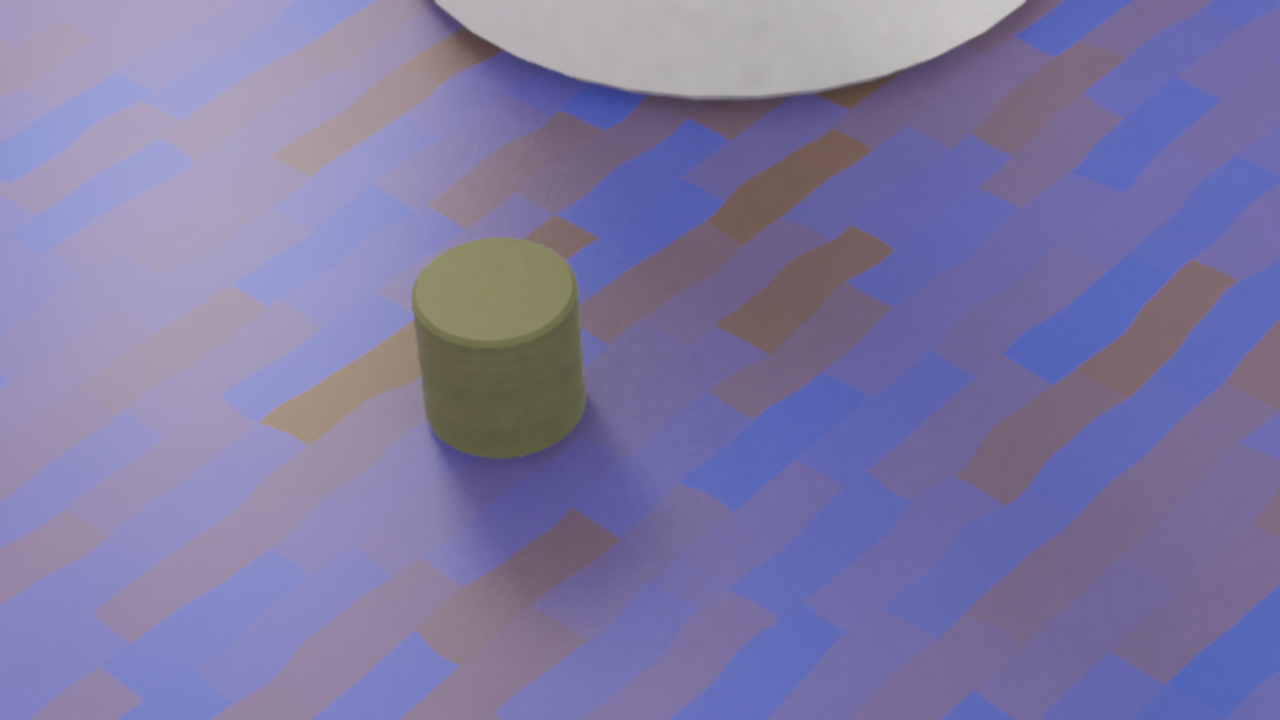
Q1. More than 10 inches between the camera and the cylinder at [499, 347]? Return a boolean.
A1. True

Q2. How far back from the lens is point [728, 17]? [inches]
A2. 22.0

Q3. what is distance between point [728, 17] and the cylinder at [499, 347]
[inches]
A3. 4.0

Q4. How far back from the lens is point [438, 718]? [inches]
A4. 18.3

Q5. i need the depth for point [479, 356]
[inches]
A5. 19.3

